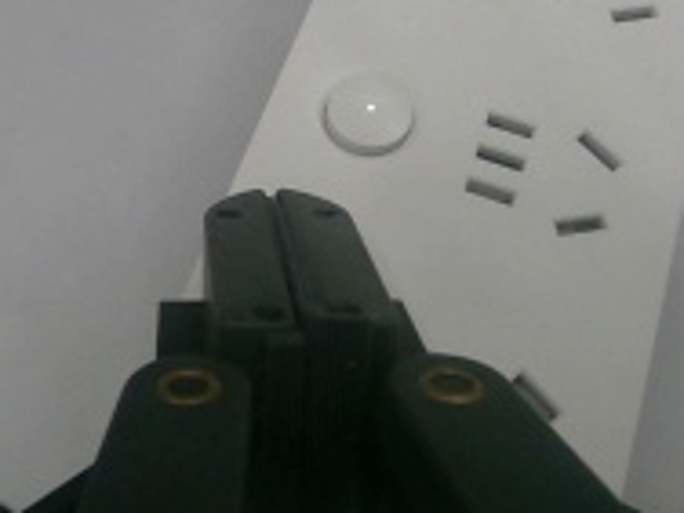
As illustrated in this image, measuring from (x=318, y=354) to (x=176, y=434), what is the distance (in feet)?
0.060

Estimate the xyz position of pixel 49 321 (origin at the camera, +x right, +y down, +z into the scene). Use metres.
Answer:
(-0.057, 0.013, 0.149)

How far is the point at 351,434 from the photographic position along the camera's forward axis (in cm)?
8.0

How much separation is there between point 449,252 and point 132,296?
0.062m

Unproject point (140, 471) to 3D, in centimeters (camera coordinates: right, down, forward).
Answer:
(-1.5, 1.6, 5.9)

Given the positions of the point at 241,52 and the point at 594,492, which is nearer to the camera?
the point at 594,492

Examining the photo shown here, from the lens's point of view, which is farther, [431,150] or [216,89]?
[216,89]

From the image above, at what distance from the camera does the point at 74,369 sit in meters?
0.146

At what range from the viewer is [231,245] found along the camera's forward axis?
9.0cm

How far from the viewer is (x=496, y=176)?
135mm

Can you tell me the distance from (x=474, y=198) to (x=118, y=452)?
86mm

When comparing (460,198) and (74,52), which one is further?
(74,52)

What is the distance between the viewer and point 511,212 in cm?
13.3

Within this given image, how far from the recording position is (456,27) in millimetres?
144

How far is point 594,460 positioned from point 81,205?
103 millimetres

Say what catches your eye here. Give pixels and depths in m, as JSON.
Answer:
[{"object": "strip", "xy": [507, 45], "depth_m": 0.144}]

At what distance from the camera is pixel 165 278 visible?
6.10 inches

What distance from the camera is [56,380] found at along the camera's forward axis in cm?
14.5
